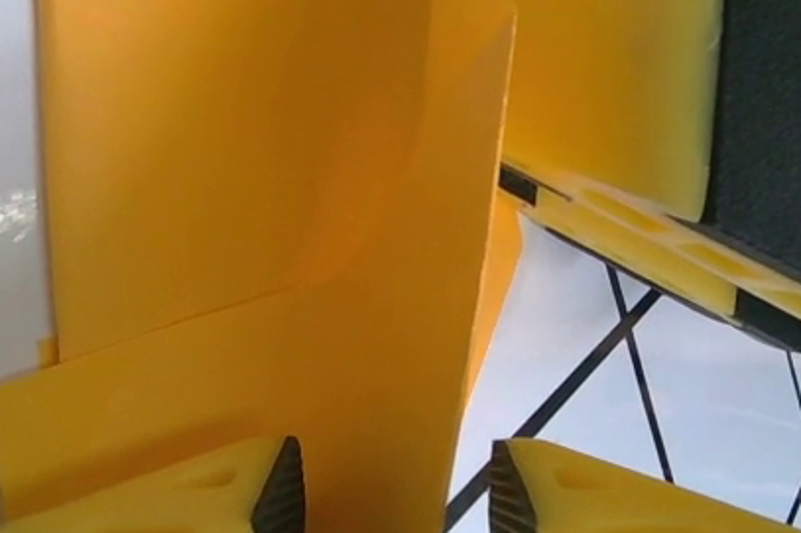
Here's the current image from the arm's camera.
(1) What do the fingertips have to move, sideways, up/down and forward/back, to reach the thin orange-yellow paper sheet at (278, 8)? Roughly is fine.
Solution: Left 18 millimeters, then up 45 millimeters, then forward 47 millimeters
